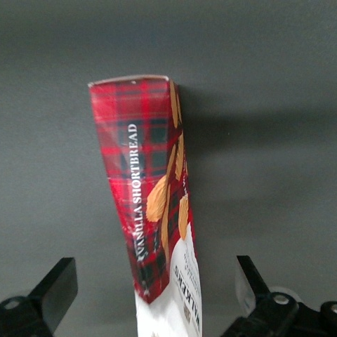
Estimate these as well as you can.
The red cookie box at (140, 154) lies at a distance from the point at (18, 166) of about 173 mm.
Of the point at (0, 95) and the red cookie box at (140, 154), the camera is closer to the red cookie box at (140, 154).
From where the picture was taken, the point at (330, 146) is about 240 mm away.
The estimated depth of the point at (137, 98) from the camera is 127 mm.
